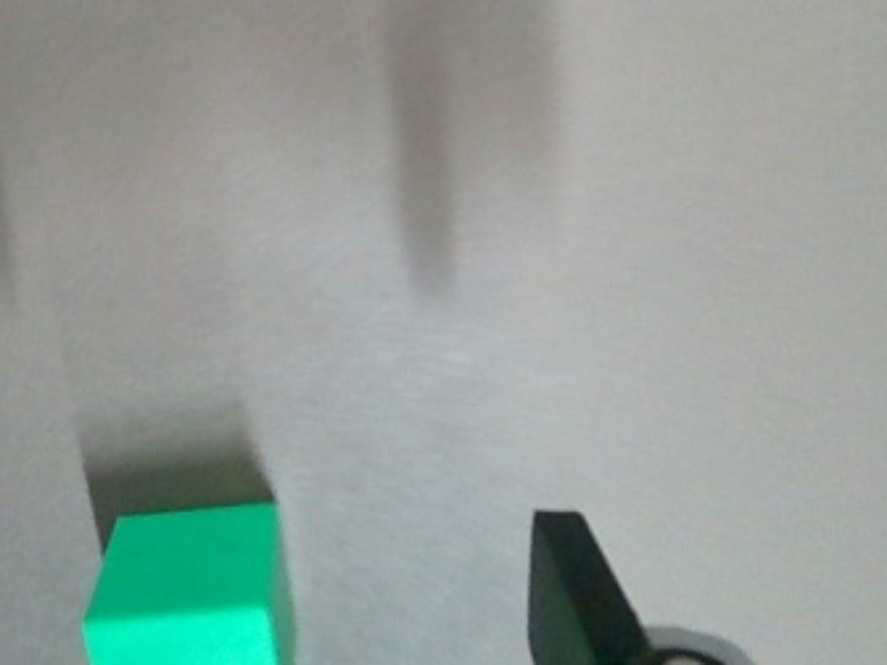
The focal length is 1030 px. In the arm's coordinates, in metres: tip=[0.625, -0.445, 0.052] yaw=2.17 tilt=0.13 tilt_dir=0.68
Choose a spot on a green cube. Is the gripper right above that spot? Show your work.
Green cube: pixel (183, 642)
Where the gripper would land: (270, 434)
Offset right in the image ≈ -0.015 m
Offset up in the image ≈ -0.021 m
Image right, in the arm's axes = (cos(yaw), sin(yaw)) = (cos(2.17), sin(2.17)) = (-0.564, 0.826)
Image up, in the arm's axes = (-sin(yaw), cos(yaw)) = (-0.826, -0.564)
Move = offset right · image right + offset up · image up = -0.015 · (-0.564, 0.826) + (-0.021) · (-0.826, -0.564) = (0.026, -0.001) m
Target = tip + move = (0.625, -0.445) + (0.026, -0.001) = (0.651, -0.446) m
Distance to move = √(0.026² + (-0.001)²) = 0.026 m
Lined up (within 0.02 m)? 0.026 ≥ 0.02, so no
